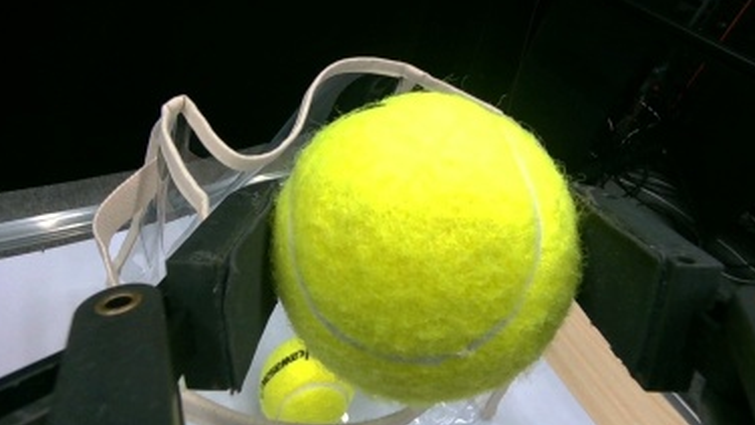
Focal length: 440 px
1. The tennis ball at <427, 242> — depth, in cm?
5.9
2. Planning a pinch grasp on the tennis ball at <427, 242>: how wide is it, in cm?
5.2
